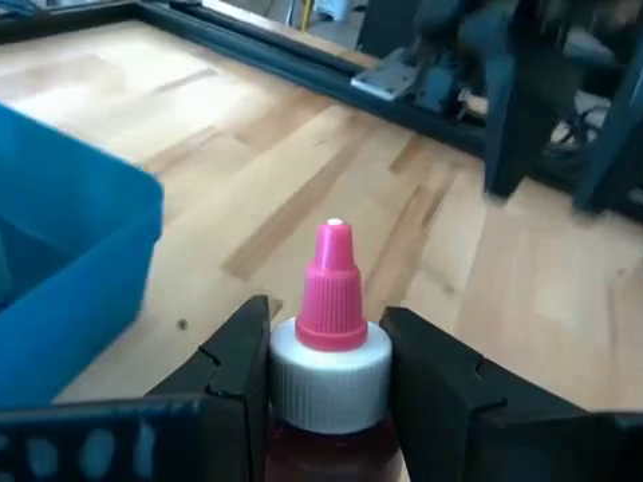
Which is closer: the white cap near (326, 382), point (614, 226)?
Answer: The white cap near (326, 382)
